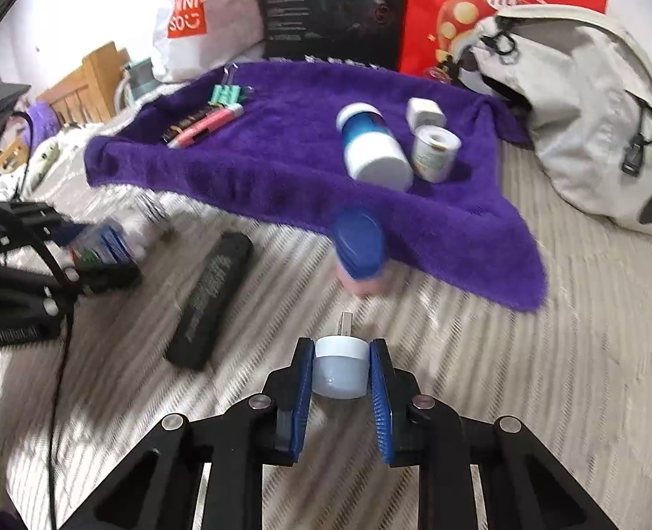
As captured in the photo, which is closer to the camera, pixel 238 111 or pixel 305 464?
pixel 305 464

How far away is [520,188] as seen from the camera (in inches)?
7.64

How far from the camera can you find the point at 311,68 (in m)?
0.274

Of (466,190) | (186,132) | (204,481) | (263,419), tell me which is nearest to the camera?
(263,419)

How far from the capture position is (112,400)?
10.8cm

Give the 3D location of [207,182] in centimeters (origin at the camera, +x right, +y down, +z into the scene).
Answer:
(-7.8, -5.4, 17.2)

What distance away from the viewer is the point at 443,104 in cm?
24.0

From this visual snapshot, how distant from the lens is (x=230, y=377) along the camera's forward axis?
0.119 metres

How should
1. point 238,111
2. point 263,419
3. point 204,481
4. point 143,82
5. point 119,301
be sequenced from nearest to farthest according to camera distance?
point 263,419 → point 204,481 → point 119,301 → point 238,111 → point 143,82

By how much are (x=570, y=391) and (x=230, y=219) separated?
22.9cm

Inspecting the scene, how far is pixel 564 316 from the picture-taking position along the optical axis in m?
0.127

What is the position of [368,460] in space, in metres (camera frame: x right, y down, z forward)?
(0.016, 0.080, 0.097)

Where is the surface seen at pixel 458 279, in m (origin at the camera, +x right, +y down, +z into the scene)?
(0.069, 0.007, 0.138)

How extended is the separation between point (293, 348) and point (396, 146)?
126 millimetres

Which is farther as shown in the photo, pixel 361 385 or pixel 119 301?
pixel 119 301

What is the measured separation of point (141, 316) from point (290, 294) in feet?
0.292

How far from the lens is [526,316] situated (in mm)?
129

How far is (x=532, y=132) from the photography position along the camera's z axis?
202 mm

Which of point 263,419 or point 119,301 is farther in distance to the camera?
point 119,301

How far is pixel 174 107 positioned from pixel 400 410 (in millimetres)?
342

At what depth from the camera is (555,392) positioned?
10.3 centimetres

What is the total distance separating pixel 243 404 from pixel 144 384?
8.4 centimetres

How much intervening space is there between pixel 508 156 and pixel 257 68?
307mm
